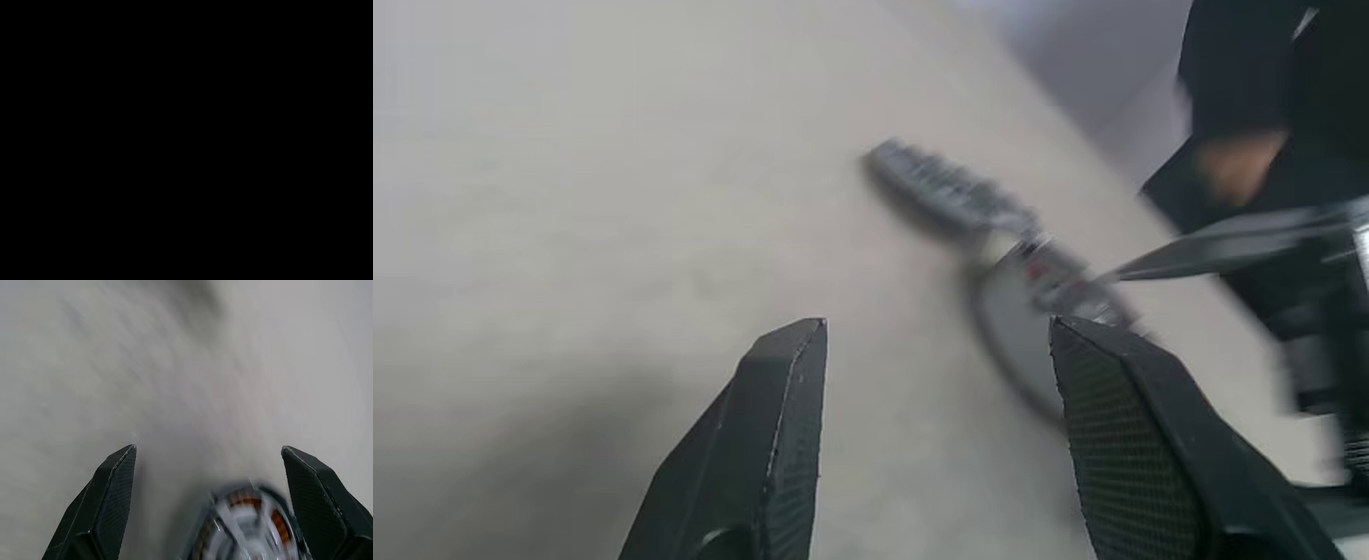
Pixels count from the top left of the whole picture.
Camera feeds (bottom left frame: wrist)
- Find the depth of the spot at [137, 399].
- 13.7cm.
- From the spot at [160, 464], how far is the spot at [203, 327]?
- 11.6cm.
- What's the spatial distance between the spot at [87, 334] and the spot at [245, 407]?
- 12.1cm.
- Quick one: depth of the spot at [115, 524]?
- 7.4cm.
